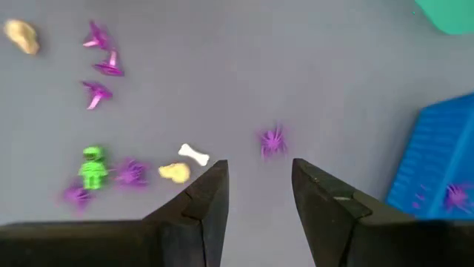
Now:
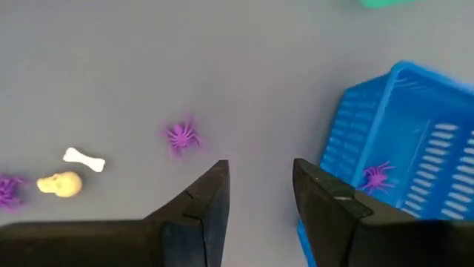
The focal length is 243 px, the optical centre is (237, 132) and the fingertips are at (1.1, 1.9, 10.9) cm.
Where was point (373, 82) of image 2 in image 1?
[455, 101]
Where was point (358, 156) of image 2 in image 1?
[440, 175]
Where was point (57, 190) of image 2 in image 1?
[173, 176]
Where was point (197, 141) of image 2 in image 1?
[285, 146]
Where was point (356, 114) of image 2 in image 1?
[437, 131]
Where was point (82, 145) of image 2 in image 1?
[194, 143]
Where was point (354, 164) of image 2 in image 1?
[436, 182]
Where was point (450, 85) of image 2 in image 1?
out of view
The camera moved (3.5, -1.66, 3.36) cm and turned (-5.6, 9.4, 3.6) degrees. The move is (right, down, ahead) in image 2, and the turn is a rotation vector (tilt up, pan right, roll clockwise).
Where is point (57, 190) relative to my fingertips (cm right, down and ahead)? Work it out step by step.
Match in image 1: (173, 176)
Lens distortion: small
With the camera's turn undone = (173, 176) rotated by (5.6, -9.4, -3.6) degrees = (132, 159)
Parallax in x = 132 − 57 = 75 px
Pixels from centre = 132 − 237 = -105 px
Depth = (focal length × move right − pixels from centre × move ahead) ÷ parallax = (243 × 3.5 − (-105) × 3.36) ÷ 75 = (850.5 − (-352.8)) ÷ 75 = 1203.3 ÷ 75 = 16.0 cm
Right of the camera = (x − centre x) × depth ÷ focal length = (57 − 237) × 16.0 ÷ 243 = -11.9 cm
Down from the camera = (y − centre y) × depth ÷ focal length = (190 − 132) × 16.0 ÷ 243 = 3.8 cm
Offset = (right, down, depth) − fingertips = (-11.9, 3.8, 16.0) − (1.1, 1.9, 10.9) = (-13.0, 1.9, 5.1) cm
If I closed now, would that point be between the fingertips? no
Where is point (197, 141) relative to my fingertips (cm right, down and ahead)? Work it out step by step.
Match in image 1: (285, 146)
Lens distortion: small
With the camera's turn undone = (285, 146) rotated by (5.6, -9.4, -3.6) degrees = (245, 120)
Parallax in x = 245 − 197 = 48 px
Pixels from centre = 245 − 237 = 8 px
Depth = (focal length × move right − pixels from centre × move ahead) ÷ parallax = (243 × 3.5 − 8 × 3.36) ÷ 48 = (850.5 − 26.88) ÷ 48 = 823.62 ÷ 48 = 17.2 cm
Right of the camera = (x − centre x) × depth ÷ focal length = (197 − 237) × 17.2 ÷ 243 = -2.8 cm
Down from the camera = (y − centre y) × depth ÷ focal length = (141 − 132) × 17.2 ÷ 243 = 0.6 cm
Offset = (right, down, depth) − fingertips = (-2.8, 0.6, 17.2) − (1.1, 1.9, 10.9) = (-3.9, -1.3, 6.3) cm
If I closed now, would that point be between the fingertips? no
